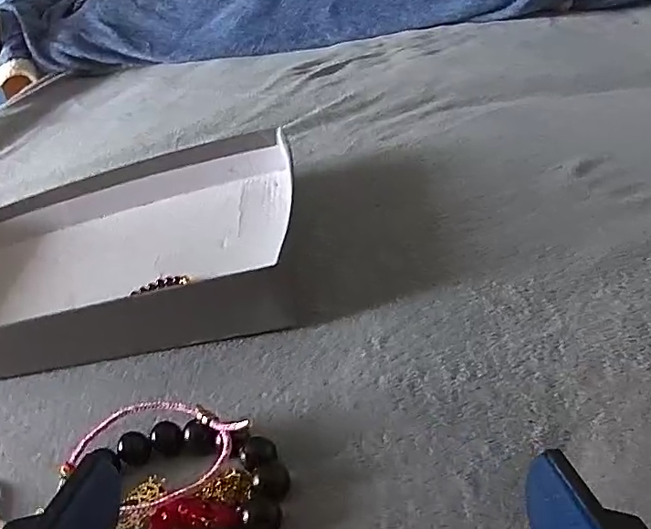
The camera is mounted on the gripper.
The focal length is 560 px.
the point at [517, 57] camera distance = 0.629 metres
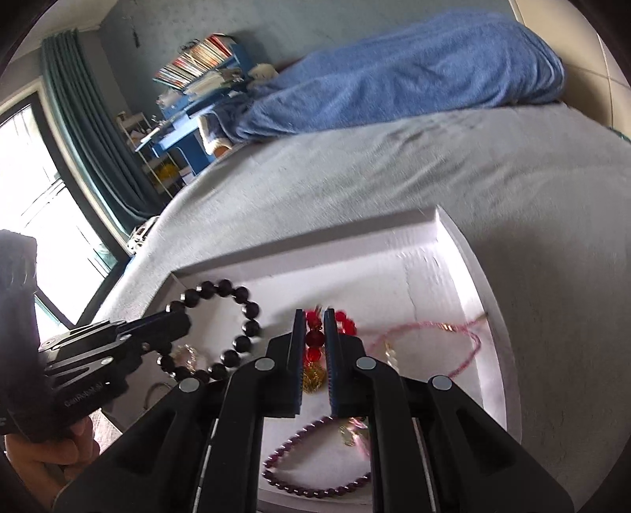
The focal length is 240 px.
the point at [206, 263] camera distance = 0.239 metres
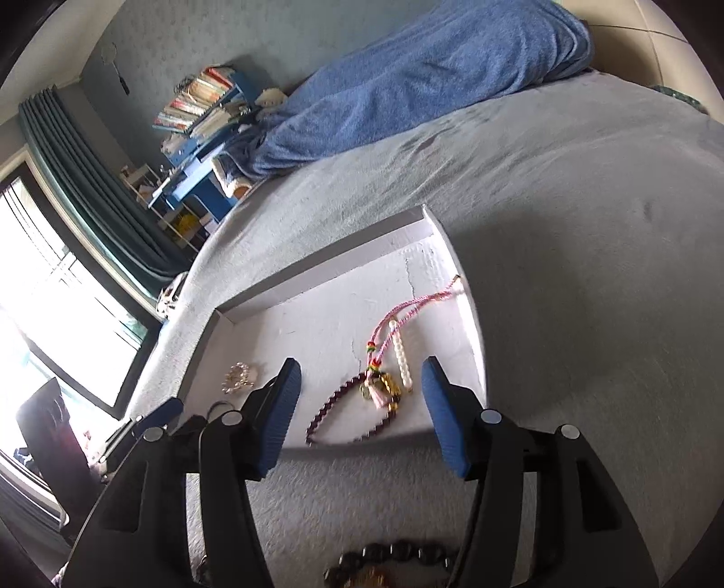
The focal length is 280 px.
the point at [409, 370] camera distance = 0.176 metres
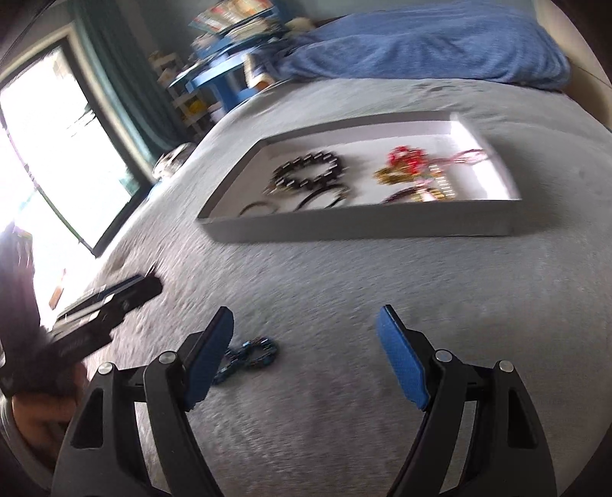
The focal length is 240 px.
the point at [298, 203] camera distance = 0.247 metres
